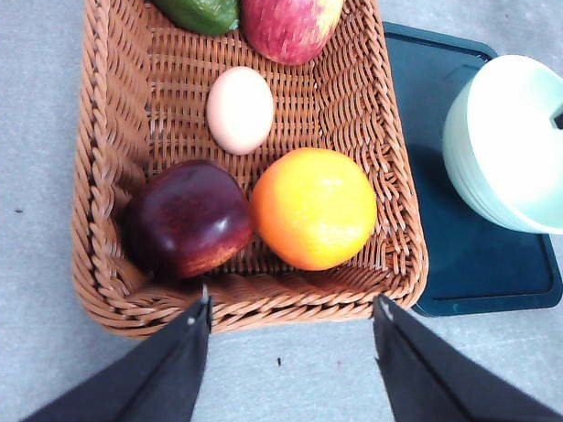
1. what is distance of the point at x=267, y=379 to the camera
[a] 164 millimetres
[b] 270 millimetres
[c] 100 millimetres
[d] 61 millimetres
[b]
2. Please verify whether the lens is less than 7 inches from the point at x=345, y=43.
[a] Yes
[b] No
[b]
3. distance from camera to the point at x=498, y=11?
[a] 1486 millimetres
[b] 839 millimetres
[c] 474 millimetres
[c]
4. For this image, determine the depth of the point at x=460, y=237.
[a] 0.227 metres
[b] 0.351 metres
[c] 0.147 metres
[b]
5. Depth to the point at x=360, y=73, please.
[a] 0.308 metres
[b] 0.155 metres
[a]
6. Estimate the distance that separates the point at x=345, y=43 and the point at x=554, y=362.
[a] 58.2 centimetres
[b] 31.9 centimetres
[b]
